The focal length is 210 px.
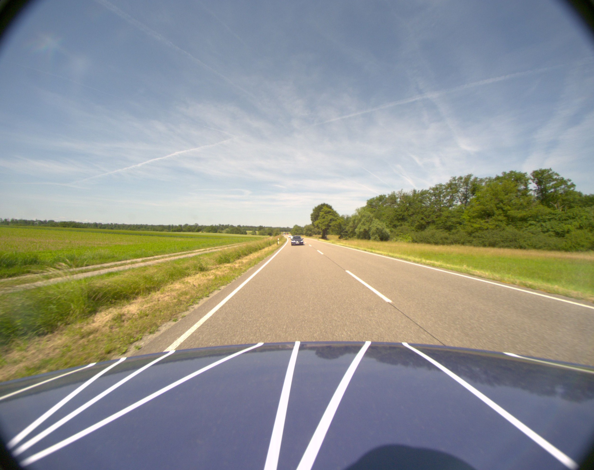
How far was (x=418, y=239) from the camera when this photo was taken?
196 feet

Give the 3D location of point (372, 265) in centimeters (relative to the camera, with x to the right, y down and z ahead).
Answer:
(381, 146, 1076)

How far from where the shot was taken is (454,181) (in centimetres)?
6717

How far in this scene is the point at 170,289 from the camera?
22.8 feet

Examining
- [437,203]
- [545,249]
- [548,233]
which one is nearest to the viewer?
[545,249]

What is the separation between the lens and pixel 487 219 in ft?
166

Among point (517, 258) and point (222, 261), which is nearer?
point (222, 261)

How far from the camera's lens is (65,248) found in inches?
863

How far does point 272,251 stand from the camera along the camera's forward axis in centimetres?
2076

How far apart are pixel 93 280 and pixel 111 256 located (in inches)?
267

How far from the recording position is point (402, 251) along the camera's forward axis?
90.2ft

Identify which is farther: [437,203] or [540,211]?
[437,203]

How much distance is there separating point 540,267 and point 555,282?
7.36 meters

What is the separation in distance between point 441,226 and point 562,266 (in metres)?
51.6

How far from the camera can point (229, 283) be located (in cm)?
746

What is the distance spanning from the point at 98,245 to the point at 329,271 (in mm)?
32852

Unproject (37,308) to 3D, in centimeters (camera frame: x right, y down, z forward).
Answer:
(-472, 129, 378)

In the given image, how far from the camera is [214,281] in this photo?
7882 mm

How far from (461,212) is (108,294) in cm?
7772

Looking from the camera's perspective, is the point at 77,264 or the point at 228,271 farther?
the point at 77,264

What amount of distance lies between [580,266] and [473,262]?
7.05 meters

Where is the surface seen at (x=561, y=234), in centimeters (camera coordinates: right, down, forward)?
(5160, -62, 4086)

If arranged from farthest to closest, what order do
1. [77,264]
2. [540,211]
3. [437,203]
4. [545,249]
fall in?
[437,203] > [540,211] > [545,249] > [77,264]
